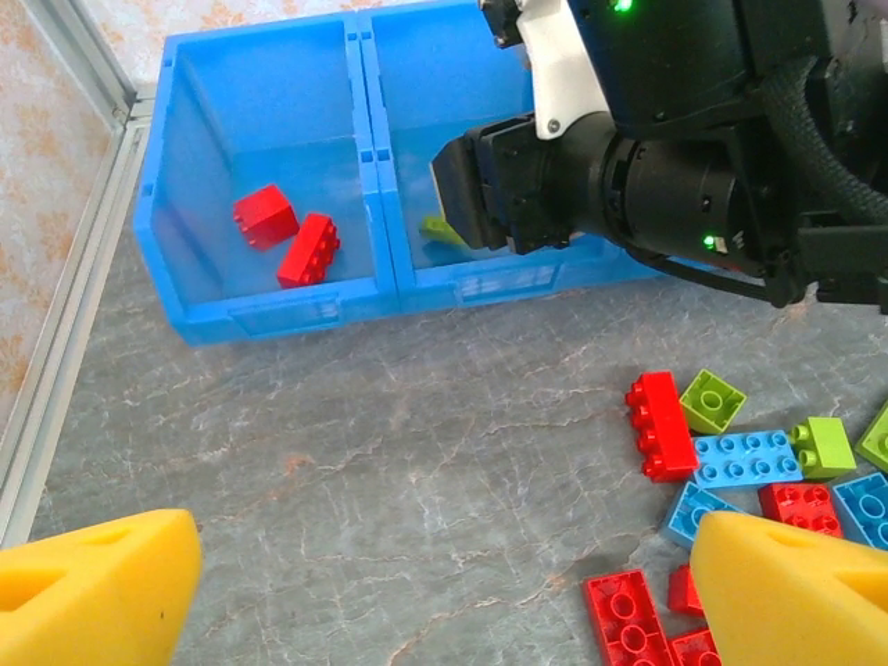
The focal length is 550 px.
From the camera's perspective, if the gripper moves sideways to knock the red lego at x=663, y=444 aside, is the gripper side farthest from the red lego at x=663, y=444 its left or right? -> left
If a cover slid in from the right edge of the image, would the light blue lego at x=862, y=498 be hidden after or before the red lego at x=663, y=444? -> before
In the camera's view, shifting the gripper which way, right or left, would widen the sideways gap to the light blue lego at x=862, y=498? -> left
